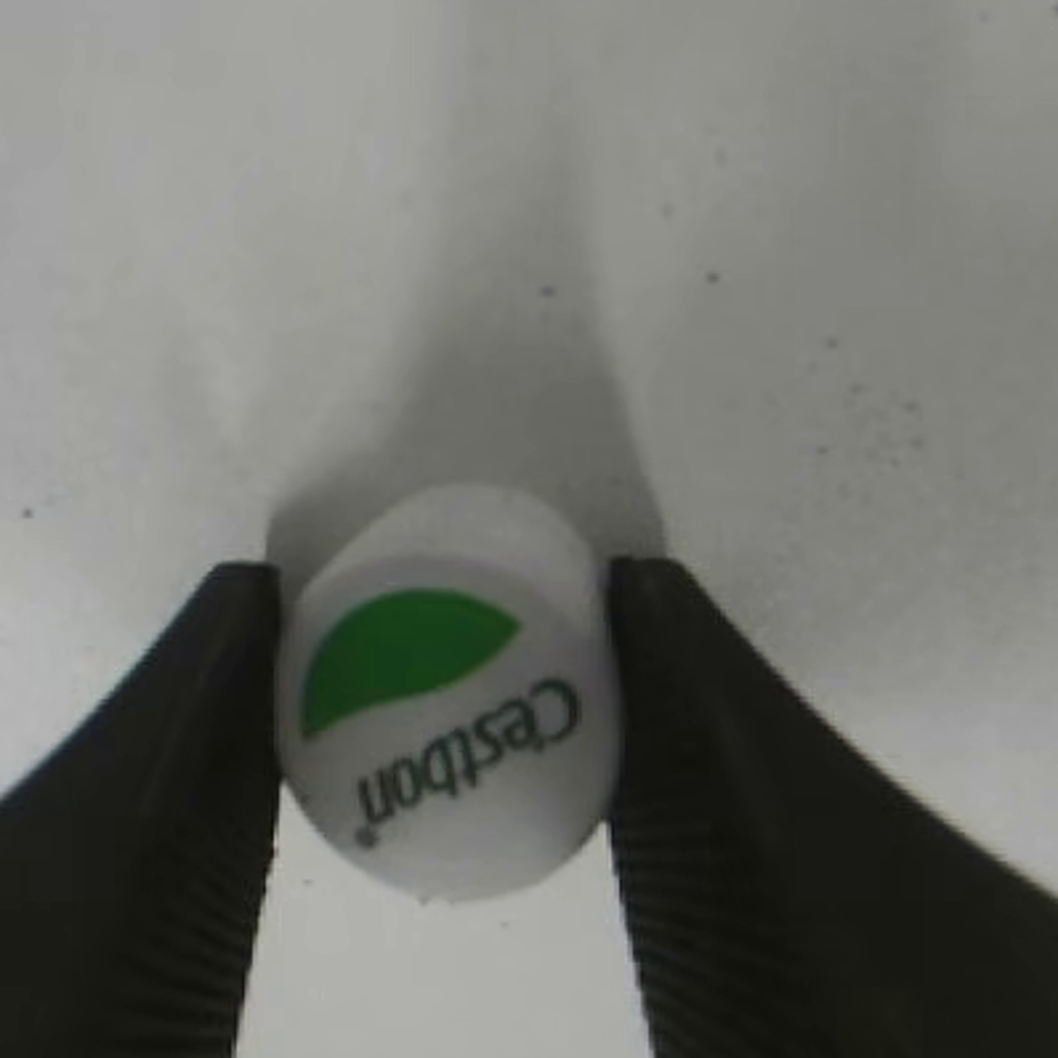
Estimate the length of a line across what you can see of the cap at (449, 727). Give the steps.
Physical span ≈ 3.5 cm
Opposite edges: (449, 487), (449, 902)
Span in the image = 902 - 487 = 415 px
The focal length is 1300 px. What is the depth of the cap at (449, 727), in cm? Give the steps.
Distance = focal length × physical span / span in the image = 1300 × 3.5 / 415 = 11.0 cm
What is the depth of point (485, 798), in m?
0.11
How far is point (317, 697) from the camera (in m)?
0.11
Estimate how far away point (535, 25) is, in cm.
10.2
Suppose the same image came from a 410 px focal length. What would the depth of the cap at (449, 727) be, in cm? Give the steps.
Distance = focal length × physical span / span in the image = 410 × 3.5 / 415 = 3.5 cm
